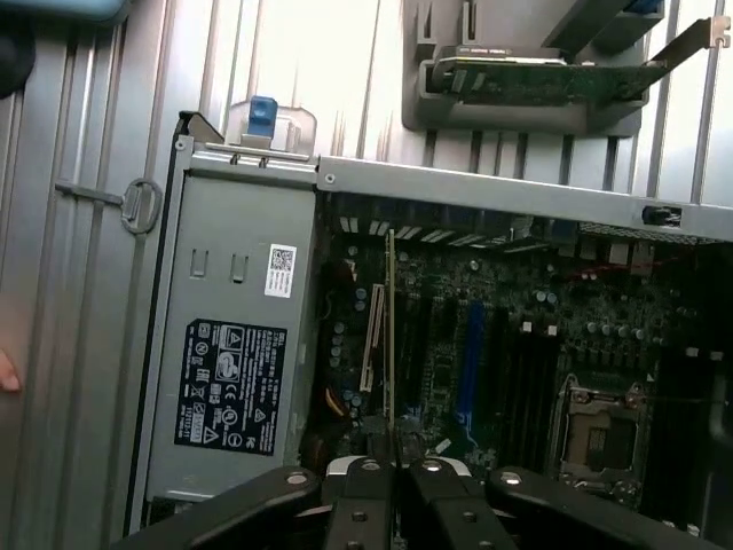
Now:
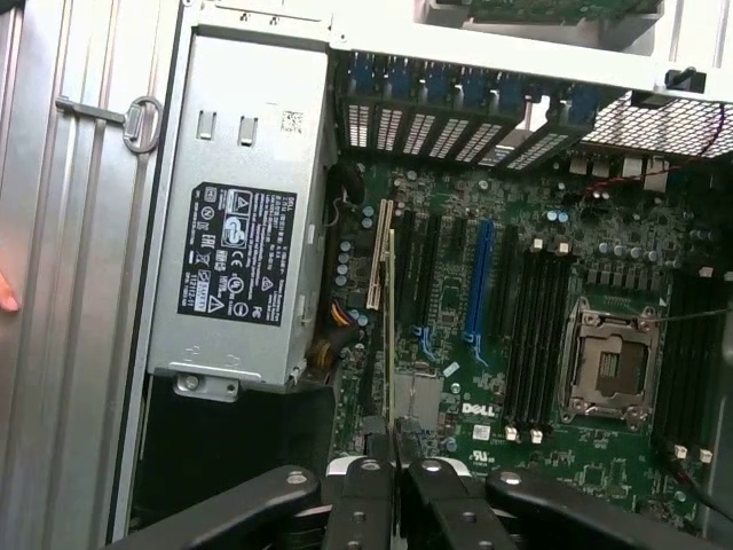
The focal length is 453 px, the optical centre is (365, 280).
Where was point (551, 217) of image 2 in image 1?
[540, 298]
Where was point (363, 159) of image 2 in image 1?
[355, 243]
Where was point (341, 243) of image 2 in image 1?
[335, 325]
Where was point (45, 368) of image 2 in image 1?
[47, 446]
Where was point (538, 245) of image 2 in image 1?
[527, 328]
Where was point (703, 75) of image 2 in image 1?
[679, 210]
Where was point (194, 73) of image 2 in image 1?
[186, 213]
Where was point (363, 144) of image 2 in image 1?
[355, 231]
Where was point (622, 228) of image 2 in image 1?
[610, 306]
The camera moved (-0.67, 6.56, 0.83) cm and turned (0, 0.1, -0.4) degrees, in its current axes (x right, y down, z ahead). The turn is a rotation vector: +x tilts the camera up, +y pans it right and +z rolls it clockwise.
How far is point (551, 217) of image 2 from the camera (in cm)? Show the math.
Match in image 1: (540, 298)
Lens distortion: small
Without the rotation = (540, 298) rotated by (0, -0.1, 0.4) degrees = (539, 299)
Parallax in y = 299 - 217 = 82 px
Pixels from centre = 299 - 280 = 19 px
Depth = (focal length · move down - pixels from centre · move ahead) / parallax = (453 · 6.56 - 19 · 0.83) / 82 = (2971.68 - 15.77) / 82 = 2955.91 / 82 = 36.0 cm
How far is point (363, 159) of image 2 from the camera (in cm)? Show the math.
Match in image 1: (355, 243)
Lens distortion: small
Without the rotation = (355, 243) rotated by (0, -0.1, 0.4) degrees = (354, 243)
Parallax in y = 243 - 159 = 84 px
Pixels from centre = 243 - 280 = -37 px
Depth = (focal length · move down - pixels from centre · move ahead) / parallax = (453 · 6.56 - (-37) · 0.83) / 84 = (2971.68 - (-30.71)) / 84 = 3002.39 / 84 = 35.7 cm
